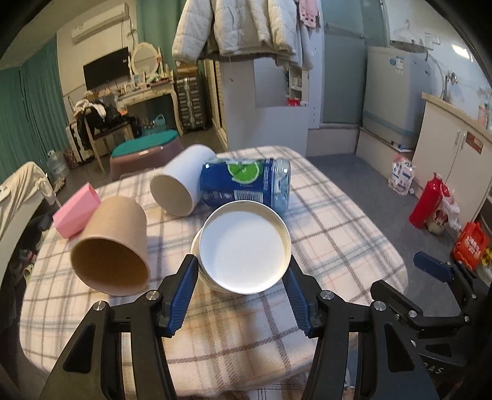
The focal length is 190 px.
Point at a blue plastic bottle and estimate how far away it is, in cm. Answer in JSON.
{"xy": [226, 179], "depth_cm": 22.4}
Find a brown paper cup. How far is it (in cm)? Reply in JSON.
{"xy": [108, 257], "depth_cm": 19.1}
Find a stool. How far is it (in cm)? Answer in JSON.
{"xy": [154, 150], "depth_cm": 64.2}
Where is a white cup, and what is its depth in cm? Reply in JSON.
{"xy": [175, 189], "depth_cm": 23.3}
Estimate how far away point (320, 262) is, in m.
0.19
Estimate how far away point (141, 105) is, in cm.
186.5
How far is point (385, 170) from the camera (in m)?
1.17
